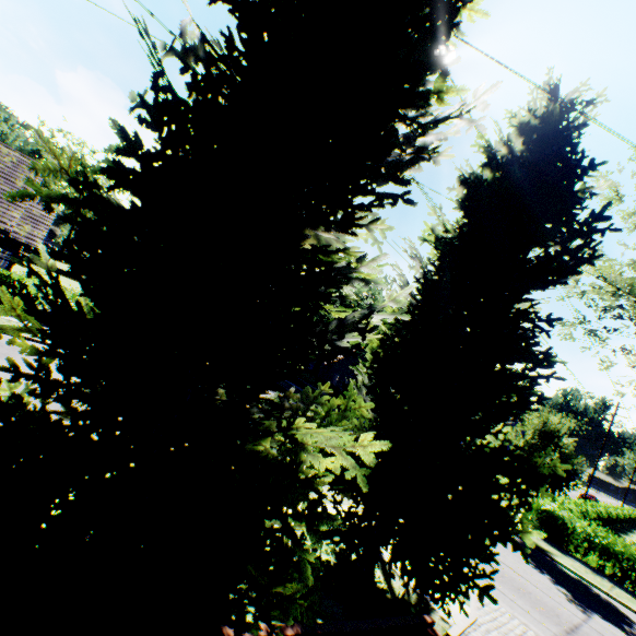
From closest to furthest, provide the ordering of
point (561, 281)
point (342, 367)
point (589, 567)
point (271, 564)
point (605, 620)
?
point (271, 564)
point (561, 281)
point (605, 620)
point (589, 567)
point (342, 367)

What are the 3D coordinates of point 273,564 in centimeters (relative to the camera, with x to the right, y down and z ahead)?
(-47, 268, 375)

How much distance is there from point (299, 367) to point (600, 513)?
39.7m

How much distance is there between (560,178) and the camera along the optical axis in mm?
7366

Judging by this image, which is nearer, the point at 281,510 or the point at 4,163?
the point at 281,510

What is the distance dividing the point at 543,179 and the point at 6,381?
10.4 meters

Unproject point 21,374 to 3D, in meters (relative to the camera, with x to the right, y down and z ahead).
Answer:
(-3.55, 0.69, 4.32)

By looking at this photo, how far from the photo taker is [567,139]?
859 cm

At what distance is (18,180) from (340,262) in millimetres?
24204

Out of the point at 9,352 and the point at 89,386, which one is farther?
the point at 9,352

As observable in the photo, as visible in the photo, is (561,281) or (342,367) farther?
(342,367)

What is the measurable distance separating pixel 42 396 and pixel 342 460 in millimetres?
3728

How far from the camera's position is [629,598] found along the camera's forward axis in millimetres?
14199

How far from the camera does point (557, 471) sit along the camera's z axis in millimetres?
6224

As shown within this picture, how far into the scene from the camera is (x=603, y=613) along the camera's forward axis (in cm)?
1161

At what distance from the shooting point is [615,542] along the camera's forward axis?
16.4m

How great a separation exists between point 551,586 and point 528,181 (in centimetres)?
1393

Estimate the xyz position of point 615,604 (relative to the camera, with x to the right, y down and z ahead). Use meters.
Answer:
(11.72, 11.28, 13.03)

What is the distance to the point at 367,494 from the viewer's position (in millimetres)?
6269

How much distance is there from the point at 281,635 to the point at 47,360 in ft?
13.7

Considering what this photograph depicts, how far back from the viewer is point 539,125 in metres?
8.03

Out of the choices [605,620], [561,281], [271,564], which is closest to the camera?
[271,564]

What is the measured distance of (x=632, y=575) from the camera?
1605 centimetres
